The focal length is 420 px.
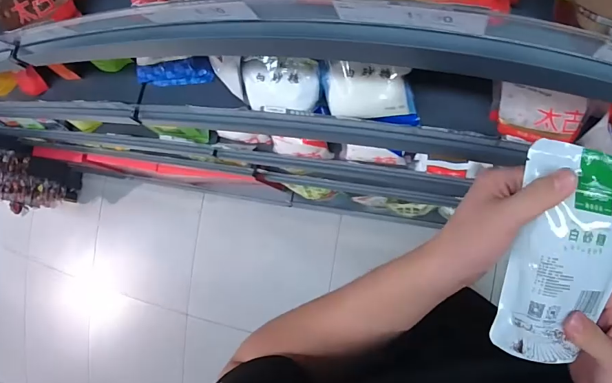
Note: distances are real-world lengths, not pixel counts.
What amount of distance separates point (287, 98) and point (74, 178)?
1.865 meters

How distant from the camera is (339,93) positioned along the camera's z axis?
52.7 cm

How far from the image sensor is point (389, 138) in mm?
538

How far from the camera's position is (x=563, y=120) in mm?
428

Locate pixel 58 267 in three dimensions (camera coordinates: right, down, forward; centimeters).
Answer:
(-133.8, 36.7, 193.8)

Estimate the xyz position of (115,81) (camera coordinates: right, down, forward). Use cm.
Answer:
(-35.2, -19.7, 68.9)

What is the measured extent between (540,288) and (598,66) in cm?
17.8

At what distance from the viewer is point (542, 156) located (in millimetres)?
283

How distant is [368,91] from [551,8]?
299 millimetres

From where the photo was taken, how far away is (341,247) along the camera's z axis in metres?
1.624

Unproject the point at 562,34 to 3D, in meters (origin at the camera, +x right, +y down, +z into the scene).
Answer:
(0.165, -0.110, 0.230)

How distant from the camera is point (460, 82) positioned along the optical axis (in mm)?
485

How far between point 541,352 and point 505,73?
233mm

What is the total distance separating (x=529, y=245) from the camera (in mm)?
292

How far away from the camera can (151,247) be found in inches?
72.98

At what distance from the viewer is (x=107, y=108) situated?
26.62 inches
